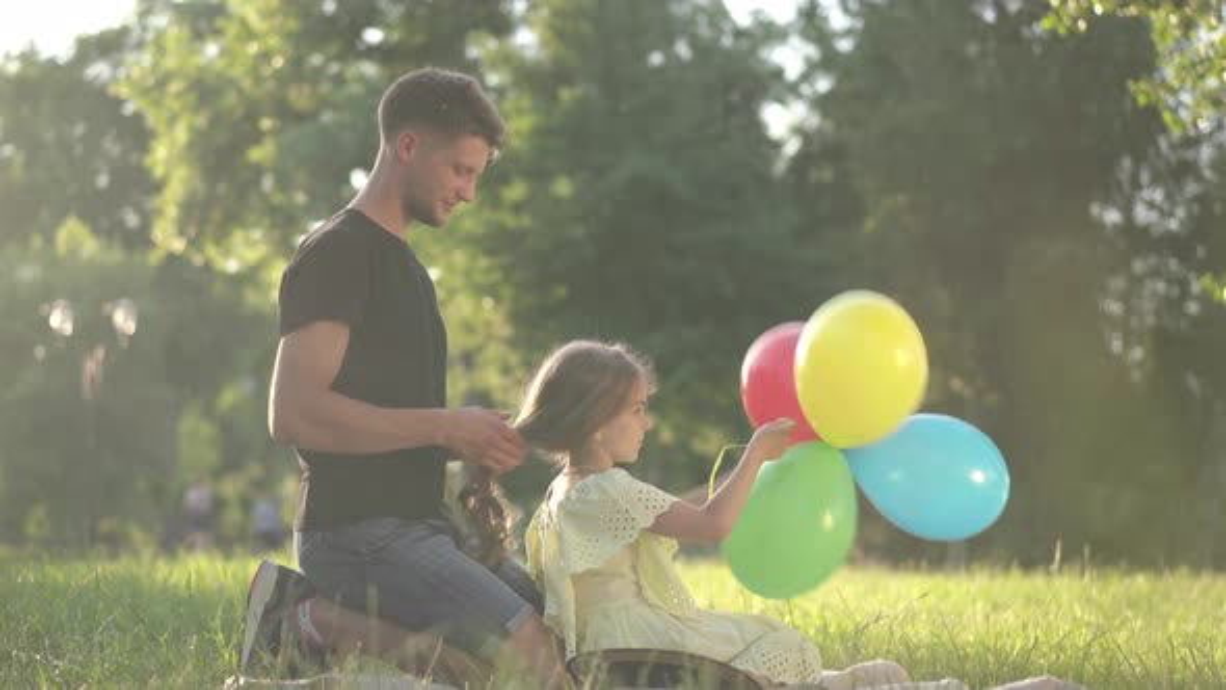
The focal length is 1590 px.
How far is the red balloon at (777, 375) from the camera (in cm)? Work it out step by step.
Opposite edges: (778, 324), (792, 443)
Physical size: about 37.5 cm
Apparent size = sqrt((792 - 778)^2 + (443 - 324)^2) = 120 px
Depth = focal length * physical size / apparent size = 1590 * 37.5 / 120 = 496.9 cm
